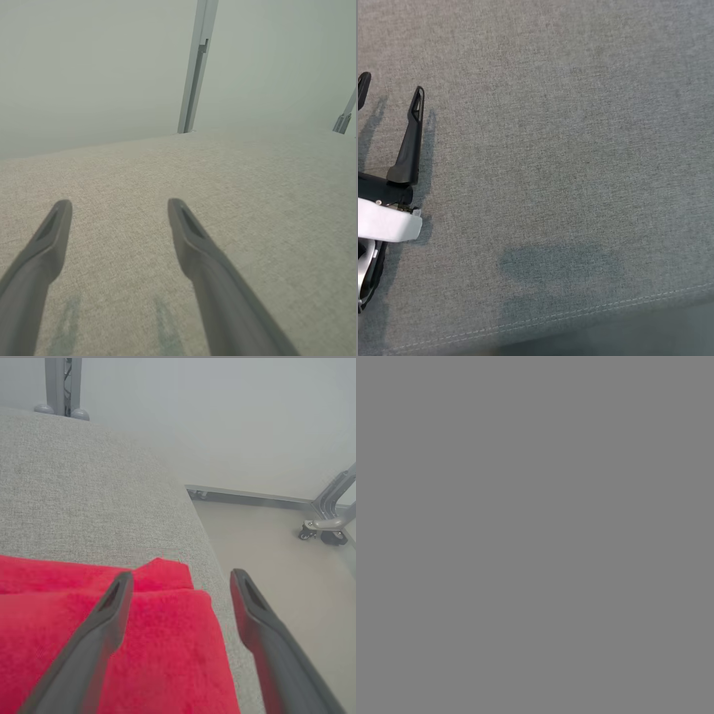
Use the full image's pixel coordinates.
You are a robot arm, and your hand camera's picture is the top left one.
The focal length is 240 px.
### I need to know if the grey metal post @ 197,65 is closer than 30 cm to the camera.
No

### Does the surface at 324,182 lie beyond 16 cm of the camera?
Yes

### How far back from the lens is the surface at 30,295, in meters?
Roughly 0.056 m

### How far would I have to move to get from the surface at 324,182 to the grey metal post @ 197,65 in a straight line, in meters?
Roughly 0.560 m

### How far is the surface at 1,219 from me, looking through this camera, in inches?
Roughly 6.4 in

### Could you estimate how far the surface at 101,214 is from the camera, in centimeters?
Roughly 18.8 cm

